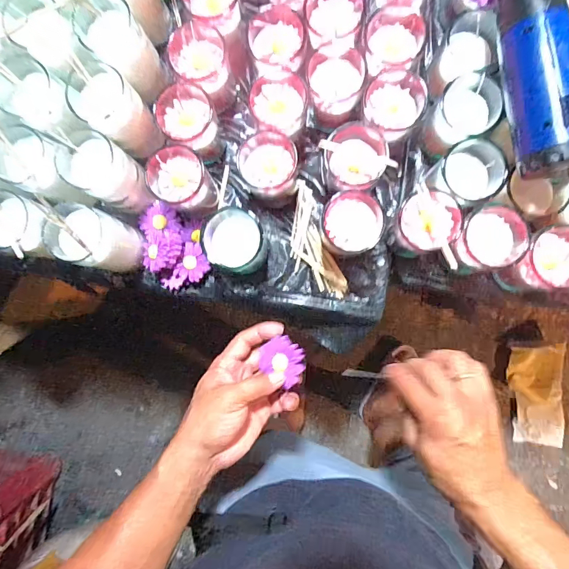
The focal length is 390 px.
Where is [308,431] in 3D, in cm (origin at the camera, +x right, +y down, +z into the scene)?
(7.5, 45.9, 121.0)

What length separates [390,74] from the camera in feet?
1.511

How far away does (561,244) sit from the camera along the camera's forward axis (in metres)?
0.447

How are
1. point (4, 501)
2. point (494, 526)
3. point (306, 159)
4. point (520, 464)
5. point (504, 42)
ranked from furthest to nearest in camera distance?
point (520, 464) → point (4, 501) → point (306, 159) → point (504, 42) → point (494, 526)

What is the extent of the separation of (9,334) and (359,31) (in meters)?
0.821

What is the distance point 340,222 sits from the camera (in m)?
0.458

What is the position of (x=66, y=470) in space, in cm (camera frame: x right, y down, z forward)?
(-69.0, 58.8, 122.9)

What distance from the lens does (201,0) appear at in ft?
1.557

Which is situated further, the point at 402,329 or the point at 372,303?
the point at 402,329

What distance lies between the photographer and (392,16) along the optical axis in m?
0.461

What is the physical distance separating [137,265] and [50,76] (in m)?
0.239

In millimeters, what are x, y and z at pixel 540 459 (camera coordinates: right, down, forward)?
(769, 526, 1170)

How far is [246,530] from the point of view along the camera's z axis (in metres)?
0.416

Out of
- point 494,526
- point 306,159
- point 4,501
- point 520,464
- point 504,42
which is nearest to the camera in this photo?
point 494,526

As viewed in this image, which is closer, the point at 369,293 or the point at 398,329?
the point at 369,293

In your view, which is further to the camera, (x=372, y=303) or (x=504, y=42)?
(x=372, y=303)

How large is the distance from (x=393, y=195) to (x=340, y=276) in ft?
0.432

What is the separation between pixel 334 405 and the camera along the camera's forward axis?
1226 millimetres

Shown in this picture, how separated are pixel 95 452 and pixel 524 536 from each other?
1.297 metres

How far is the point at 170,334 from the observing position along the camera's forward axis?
133.1 cm

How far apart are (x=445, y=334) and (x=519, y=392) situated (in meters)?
0.268

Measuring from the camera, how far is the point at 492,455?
335 mm

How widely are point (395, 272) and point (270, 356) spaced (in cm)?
22.3
